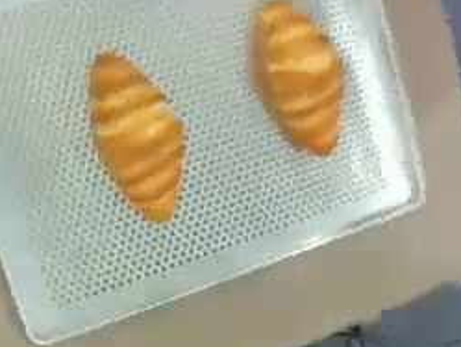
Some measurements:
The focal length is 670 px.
For a two-finger grasp, how wide is the bread at (137, 130)?
The bread at (137, 130) measures 0.067 meters across.

Guess how far the bread at (137, 130) is from the lens.
From the lens, the bread at (137, 130) is about 0.523 meters away.

I need the actual distance from the perforated metal tray at (171, 0) to the bread at (137, 130), not the on-screen one.
In the real scene, the perforated metal tray at (171, 0) and the bread at (137, 130) are separated by 0.126 meters, point to point.

Figure out the length of the bread at (137, 130).
From one end to the other, the bread at (137, 130) is roughly 0.128 meters.

Let me know the depth of the perforated metal tray at (171, 0).
By my estimate, the perforated metal tray at (171, 0) is 0.561 meters from the camera.

